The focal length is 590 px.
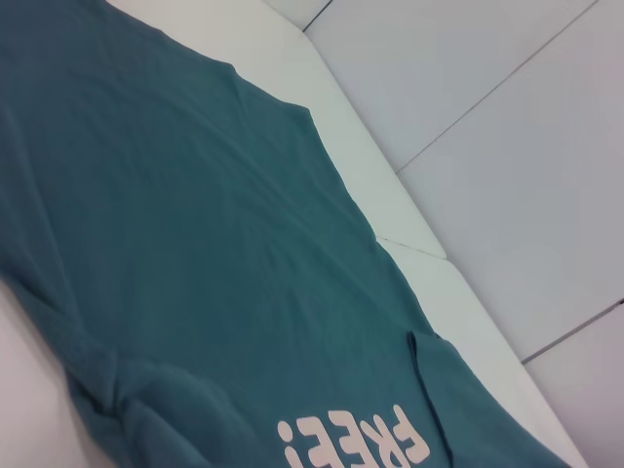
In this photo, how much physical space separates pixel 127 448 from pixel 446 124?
86.1cm

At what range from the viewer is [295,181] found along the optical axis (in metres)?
0.663

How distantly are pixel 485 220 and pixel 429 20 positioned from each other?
1.263 feet

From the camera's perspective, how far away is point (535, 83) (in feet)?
3.109

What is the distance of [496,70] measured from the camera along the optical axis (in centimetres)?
98.7

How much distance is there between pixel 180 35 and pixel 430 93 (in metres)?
0.506

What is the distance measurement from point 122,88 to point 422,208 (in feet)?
2.073

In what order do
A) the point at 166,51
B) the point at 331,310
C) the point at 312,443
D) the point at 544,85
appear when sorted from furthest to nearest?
the point at 544,85
the point at 166,51
the point at 331,310
the point at 312,443

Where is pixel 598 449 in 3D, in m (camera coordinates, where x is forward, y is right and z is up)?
(0.814, 0.397, -0.288)

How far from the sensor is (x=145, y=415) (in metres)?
0.297

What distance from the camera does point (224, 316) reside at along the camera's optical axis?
0.412 metres

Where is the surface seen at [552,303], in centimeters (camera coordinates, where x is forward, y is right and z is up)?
(87.8, 36.2, -9.7)

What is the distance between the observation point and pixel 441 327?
2.389ft

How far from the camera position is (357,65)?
115.0 centimetres

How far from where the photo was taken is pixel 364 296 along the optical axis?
1.948 ft

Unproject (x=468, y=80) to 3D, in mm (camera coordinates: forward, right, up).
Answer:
(1013, 276, 267)

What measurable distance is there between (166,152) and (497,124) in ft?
2.135

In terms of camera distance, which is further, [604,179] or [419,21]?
[419,21]

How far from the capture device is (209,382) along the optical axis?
0.354 metres

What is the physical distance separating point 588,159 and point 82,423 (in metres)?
0.823

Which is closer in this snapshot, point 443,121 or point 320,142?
point 320,142

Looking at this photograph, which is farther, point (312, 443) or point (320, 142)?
point (320, 142)

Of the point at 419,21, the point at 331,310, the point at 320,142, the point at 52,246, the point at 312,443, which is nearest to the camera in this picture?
the point at 52,246
